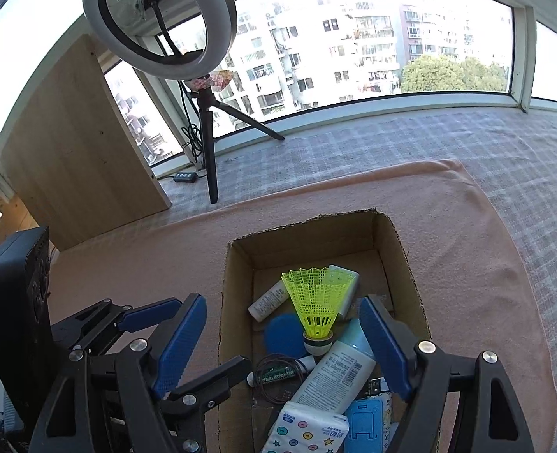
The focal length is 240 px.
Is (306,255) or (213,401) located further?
(306,255)

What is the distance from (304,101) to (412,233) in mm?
359

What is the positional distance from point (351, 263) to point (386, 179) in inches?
5.89

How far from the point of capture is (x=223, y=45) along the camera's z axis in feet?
0.69

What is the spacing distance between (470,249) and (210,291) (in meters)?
0.34

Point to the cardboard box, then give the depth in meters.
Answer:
(402, 261), 0.190 meters

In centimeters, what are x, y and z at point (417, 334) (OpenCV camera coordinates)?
(11.4, 8.7, 15.8)

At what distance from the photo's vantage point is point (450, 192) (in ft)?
0.90

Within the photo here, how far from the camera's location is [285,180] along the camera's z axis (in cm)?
39.2

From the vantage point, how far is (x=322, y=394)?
16.1 cm

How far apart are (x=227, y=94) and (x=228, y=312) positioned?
432mm

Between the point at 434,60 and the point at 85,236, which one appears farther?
the point at 85,236

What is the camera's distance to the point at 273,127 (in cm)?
48.4

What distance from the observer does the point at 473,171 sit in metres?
0.29

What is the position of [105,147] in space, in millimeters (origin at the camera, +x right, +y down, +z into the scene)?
(-331, -153, 355)

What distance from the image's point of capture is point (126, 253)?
415 millimetres

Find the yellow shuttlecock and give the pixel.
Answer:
(314, 305)

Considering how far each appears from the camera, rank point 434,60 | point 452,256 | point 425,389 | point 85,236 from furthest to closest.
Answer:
point 85,236 → point 434,60 → point 452,256 → point 425,389

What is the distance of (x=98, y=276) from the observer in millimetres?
405
